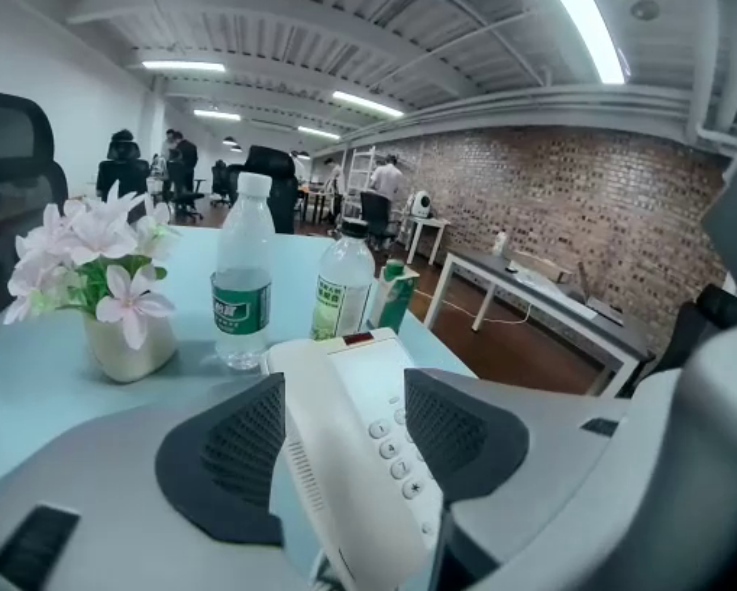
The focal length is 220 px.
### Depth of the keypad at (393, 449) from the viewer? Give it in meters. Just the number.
0.17

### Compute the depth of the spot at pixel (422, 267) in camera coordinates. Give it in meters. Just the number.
3.49

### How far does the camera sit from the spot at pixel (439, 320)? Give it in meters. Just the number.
2.18

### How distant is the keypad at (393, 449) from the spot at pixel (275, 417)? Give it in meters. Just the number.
0.13

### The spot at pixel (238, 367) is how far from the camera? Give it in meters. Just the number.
0.24

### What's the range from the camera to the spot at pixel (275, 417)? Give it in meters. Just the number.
0.08

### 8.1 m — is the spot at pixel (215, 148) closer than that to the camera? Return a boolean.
true

